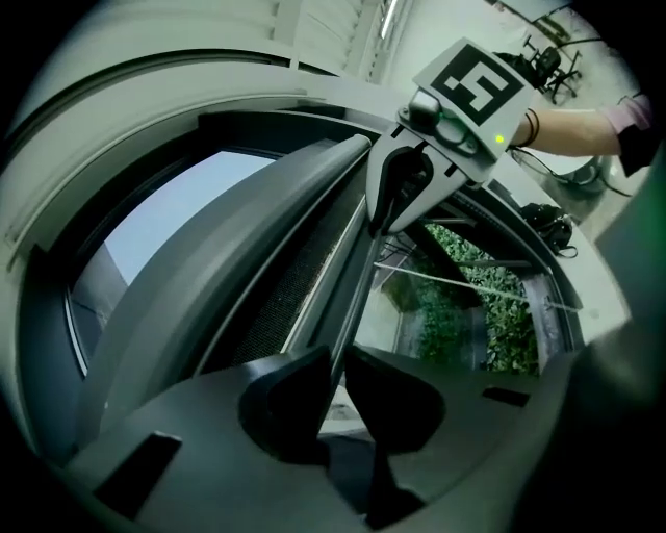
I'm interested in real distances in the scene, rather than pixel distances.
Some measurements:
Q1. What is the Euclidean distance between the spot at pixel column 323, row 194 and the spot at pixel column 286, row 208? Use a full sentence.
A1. The segment joining the spot at pixel column 323, row 194 and the spot at pixel column 286, row 208 has a length of 4.8 cm.

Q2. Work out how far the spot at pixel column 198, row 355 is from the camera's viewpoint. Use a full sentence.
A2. The z-distance from the camera to the spot at pixel column 198, row 355 is 7.3 cm.

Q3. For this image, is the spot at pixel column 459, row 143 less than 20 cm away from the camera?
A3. Yep

